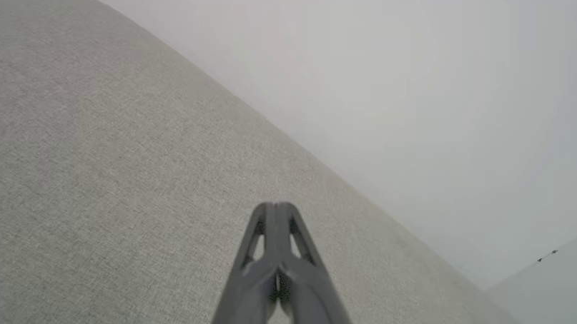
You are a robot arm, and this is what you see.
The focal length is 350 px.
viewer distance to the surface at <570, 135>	0.669m
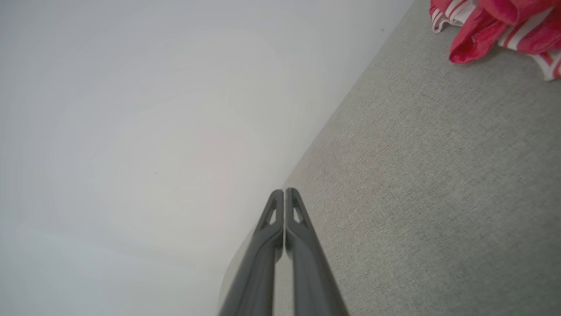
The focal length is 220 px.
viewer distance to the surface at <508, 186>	0.128m
